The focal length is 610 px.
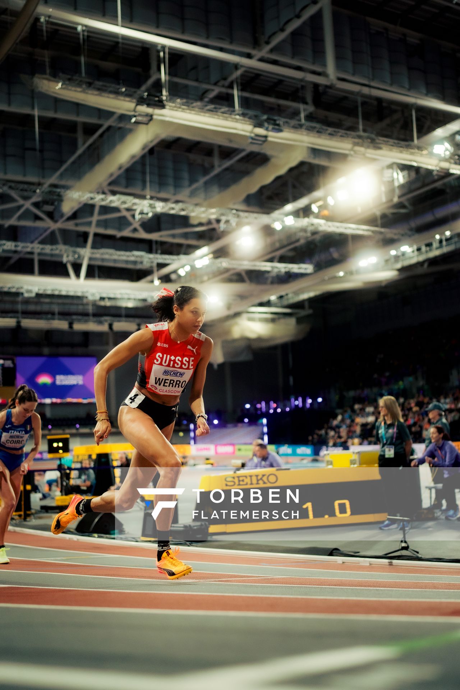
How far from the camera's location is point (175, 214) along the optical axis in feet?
60.3

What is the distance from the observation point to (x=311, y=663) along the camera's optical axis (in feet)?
5.56

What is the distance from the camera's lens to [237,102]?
411 inches

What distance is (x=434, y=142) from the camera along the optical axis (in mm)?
12234

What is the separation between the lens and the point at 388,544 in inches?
252

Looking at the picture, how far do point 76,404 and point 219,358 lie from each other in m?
7.94

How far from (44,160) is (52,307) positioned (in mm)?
11443

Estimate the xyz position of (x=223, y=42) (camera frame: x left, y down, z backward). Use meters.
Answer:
(0.10, -4.60, -9.27)

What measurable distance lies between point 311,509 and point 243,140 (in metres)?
6.61

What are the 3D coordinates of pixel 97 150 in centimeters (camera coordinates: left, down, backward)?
(303, -443, -1385)

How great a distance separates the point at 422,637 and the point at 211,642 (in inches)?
26.5

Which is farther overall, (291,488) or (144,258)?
(144,258)

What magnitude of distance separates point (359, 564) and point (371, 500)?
3.16 m

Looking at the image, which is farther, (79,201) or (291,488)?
(79,201)

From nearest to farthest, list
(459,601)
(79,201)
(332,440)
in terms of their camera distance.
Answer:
(459,601), (79,201), (332,440)

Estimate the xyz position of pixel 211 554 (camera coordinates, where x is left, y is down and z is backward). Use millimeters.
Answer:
(189, 2101, -6102)

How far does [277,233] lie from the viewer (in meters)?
18.1

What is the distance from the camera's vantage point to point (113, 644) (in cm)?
194

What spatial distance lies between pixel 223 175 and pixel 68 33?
5562 mm

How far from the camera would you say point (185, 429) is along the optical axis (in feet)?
102

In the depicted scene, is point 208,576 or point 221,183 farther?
point 221,183

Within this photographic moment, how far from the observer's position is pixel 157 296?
4.02 metres

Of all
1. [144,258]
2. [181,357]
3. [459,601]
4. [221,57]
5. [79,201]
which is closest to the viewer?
[459,601]
